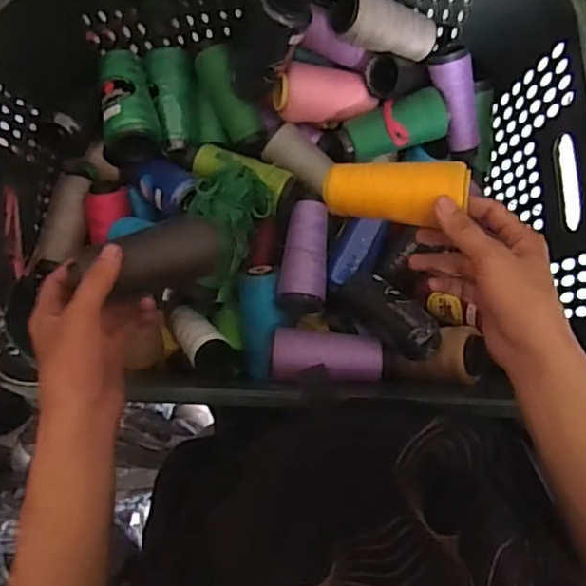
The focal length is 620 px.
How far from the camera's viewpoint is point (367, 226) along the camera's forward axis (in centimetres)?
64.5

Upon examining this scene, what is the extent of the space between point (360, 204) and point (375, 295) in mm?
153

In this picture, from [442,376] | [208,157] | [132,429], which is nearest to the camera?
[442,376]

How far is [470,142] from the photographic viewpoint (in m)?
0.666

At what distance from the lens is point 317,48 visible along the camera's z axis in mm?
626

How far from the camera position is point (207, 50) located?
2.170ft

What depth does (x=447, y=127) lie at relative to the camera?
2.092 feet

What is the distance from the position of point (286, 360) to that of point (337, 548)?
0.281 metres

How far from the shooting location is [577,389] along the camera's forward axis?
38.6 centimetres

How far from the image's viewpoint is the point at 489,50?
2.189ft

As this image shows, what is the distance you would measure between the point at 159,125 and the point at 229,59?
0.105 metres

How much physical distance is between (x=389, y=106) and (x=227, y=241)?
0.216 meters

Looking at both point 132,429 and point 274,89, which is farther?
point 132,429

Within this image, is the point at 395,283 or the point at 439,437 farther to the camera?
the point at 395,283

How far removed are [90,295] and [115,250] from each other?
0.039m

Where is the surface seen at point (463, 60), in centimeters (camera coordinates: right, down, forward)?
(17.5, -23.8, 62.4)

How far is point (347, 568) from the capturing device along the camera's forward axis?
30.0 cm

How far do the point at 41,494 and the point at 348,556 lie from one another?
0.205 metres

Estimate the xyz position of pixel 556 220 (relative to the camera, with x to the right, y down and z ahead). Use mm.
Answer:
(258, -71, 598)

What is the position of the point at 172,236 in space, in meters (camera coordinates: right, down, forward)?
(-0.094, -0.044, 0.493)

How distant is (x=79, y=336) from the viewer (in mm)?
429

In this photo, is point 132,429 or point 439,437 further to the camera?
point 132,429

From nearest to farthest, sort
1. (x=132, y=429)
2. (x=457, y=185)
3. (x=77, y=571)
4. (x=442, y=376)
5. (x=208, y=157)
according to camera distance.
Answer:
(x=77, y=571)
(x=457, y=185)
(x=442, y=376)
(x=208, y=157)
(x=132, y=429)
